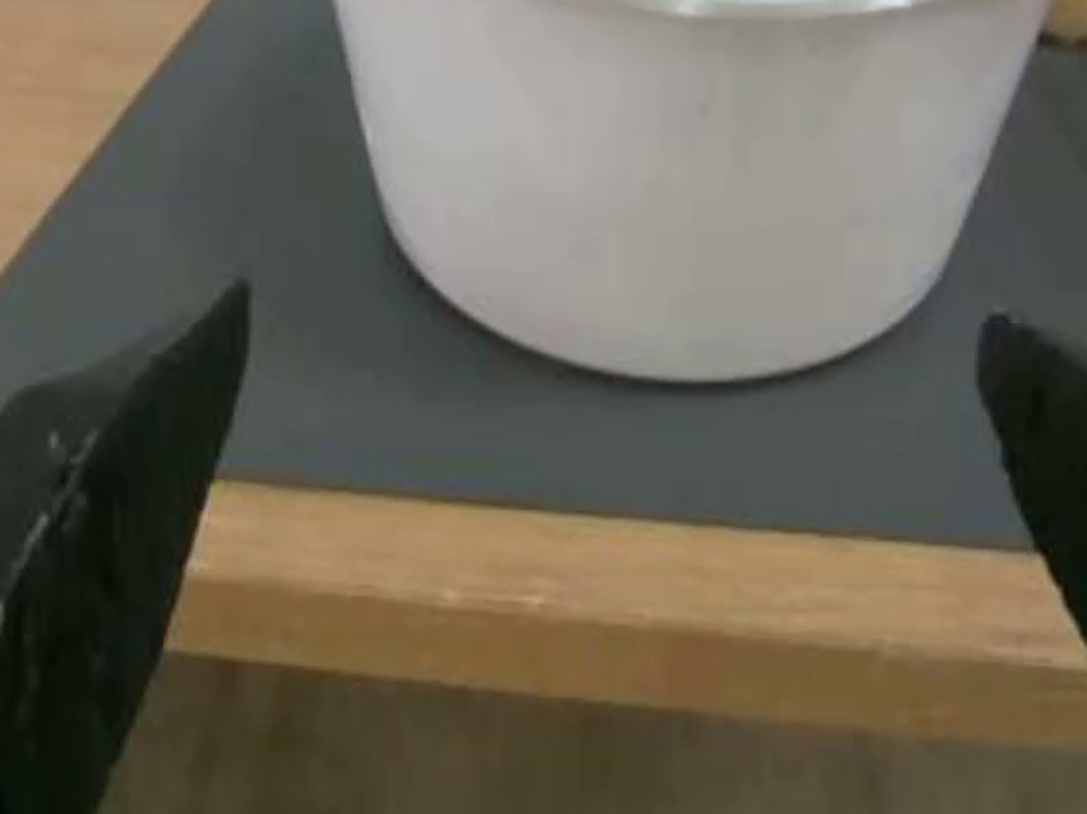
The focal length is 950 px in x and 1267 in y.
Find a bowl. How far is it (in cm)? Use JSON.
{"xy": [694, 88], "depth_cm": 19.5}
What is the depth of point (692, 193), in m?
0.212
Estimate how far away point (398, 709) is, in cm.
110.4
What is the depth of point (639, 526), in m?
0.222
